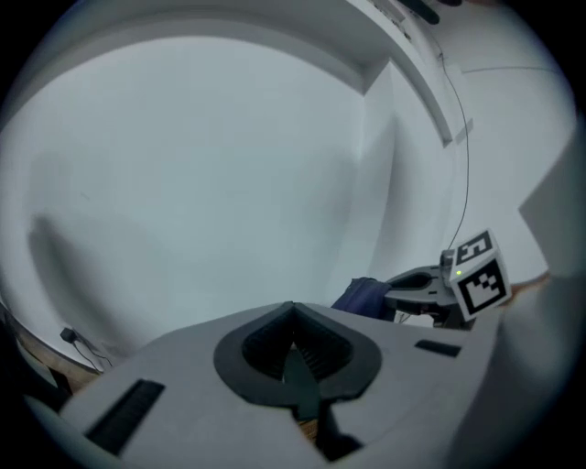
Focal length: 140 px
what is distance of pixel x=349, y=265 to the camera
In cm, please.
44.5 centimeters
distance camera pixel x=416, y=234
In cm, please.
43.5 centimeters
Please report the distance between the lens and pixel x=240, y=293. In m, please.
0.356 meters
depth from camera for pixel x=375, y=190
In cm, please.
34.6 centimeters
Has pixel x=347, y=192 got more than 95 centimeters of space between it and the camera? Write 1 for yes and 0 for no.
0
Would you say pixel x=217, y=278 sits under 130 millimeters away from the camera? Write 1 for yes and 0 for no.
0
